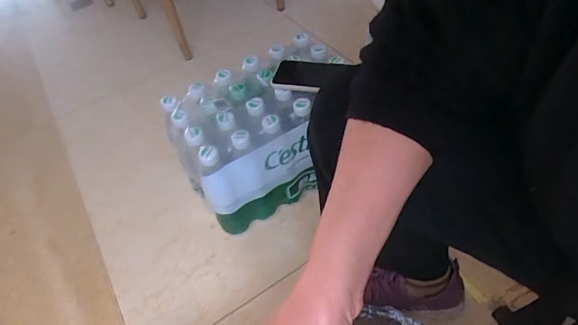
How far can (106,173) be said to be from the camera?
0.974 metres

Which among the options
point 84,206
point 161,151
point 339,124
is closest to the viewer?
point 339,124

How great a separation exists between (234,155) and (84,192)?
1.517 feet

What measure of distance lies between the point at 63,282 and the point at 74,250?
0.240 feet

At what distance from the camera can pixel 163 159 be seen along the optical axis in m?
1.001

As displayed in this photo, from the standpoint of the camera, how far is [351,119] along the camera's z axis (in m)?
0.334

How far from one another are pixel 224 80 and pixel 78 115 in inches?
25.15

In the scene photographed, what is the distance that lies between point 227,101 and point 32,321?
1.825ft

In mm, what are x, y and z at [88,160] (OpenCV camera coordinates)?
(-513, -6, 1007)

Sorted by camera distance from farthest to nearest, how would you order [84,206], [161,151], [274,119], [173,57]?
[173,57] > [161,151] > [84,206] > [274,119]

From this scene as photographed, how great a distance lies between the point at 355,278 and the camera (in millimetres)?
288

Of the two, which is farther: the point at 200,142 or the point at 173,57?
the point at 173,57

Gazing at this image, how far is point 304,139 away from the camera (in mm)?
745

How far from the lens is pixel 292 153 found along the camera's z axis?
74.8cm

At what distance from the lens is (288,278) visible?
736 mm

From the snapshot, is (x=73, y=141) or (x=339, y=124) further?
(x=73, y=141)

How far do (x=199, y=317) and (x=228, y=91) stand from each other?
1.407ft

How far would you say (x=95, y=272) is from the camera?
0.799 metres

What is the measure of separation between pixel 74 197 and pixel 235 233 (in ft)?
1.372

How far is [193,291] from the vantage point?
741 mm

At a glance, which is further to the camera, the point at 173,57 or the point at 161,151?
the point at 173,57

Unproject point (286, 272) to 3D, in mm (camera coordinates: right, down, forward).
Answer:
(-5, 210, 749)

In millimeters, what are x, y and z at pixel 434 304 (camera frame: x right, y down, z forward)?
(233, 229, 631)
